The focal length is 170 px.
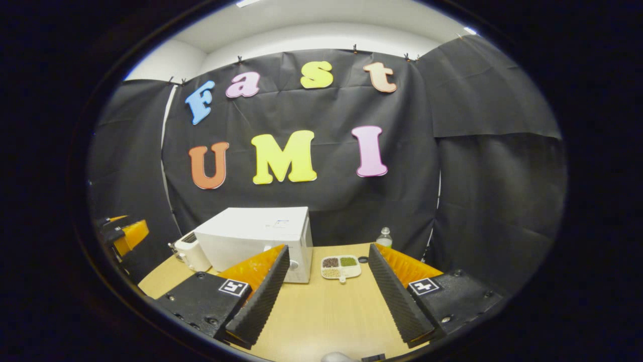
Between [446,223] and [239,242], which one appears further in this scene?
[446,223]

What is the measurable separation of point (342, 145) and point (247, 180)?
0.56 metres

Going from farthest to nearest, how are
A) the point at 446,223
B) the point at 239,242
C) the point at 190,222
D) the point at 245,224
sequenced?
the point at 446,223 > the point at 190,222 > the point at 245,224 > the point at 239,242

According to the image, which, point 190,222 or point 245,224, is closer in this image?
point 245,224

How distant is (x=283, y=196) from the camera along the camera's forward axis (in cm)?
83.9

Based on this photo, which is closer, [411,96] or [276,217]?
[276,217]

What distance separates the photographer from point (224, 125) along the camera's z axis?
73.0 centimetres

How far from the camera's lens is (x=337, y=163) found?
82.8 cm

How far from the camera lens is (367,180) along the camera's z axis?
843mm

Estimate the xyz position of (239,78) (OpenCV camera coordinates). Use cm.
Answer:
(-53.6, -76.1, 69.0)

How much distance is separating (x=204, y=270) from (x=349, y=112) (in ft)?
3.60

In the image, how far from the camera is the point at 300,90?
2.484 feet

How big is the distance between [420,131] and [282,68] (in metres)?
0.96

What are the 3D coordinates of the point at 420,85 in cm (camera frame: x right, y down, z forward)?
(66.9, -79.0, 76.0)

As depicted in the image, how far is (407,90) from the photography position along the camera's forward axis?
0.76 meters

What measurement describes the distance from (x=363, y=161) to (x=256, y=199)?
0.63 m

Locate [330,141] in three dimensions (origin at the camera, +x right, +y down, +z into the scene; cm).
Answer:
(3.0, -25.8, 81.7)

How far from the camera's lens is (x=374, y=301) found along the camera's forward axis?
0.34m

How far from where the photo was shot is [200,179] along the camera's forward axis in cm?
70.8

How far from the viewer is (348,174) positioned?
0.83 m

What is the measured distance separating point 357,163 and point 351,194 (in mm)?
190

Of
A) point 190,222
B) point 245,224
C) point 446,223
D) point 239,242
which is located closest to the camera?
point 239,242

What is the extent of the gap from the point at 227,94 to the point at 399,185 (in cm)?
120.6
